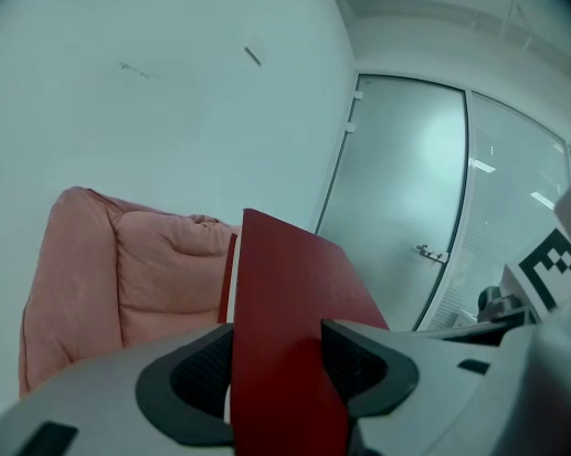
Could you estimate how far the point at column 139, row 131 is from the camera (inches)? The depth is 10.2 inches.
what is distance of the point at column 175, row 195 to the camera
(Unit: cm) I'd say 37.1 centimeters.
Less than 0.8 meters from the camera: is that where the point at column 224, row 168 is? yes
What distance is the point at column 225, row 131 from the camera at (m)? 0.442 meters from the camera.
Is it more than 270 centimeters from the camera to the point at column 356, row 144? no
